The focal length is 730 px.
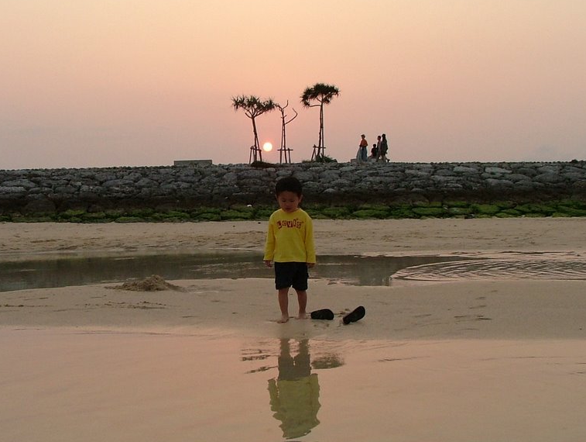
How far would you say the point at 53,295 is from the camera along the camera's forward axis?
26.0ft

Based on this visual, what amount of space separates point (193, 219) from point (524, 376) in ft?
65.1

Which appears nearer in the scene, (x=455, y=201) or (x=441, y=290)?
(x=441, y=290)

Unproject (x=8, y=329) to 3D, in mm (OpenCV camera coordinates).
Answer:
(-2400, 910, 6085)

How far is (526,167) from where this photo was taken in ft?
95.7

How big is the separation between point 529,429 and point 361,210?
20959mm

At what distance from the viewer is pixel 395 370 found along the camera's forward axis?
168 inches

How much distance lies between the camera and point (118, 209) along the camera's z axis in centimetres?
2604

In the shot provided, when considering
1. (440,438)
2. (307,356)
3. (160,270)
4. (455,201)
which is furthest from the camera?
(455,201)

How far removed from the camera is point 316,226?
19.6m

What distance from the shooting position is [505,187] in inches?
1067

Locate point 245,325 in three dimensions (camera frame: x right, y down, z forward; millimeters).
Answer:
(-400, 881, 6175)

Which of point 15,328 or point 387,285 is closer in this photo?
point 15,328

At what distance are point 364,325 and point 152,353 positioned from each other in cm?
187

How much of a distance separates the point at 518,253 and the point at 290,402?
9.79 meters

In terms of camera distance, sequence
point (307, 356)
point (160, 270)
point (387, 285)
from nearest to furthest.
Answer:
point (307, 356) < point (387, 285) < point (160, 270)

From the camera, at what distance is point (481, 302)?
683 centimetres

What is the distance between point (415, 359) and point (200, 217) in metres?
19.3

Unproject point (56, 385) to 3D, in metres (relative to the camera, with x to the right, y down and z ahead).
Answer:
(-1.34, 0.93, 4.10)

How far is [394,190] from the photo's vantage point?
27.1m

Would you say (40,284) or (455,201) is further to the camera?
(455,201)

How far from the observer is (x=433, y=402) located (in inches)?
140

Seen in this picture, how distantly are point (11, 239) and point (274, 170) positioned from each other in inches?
531
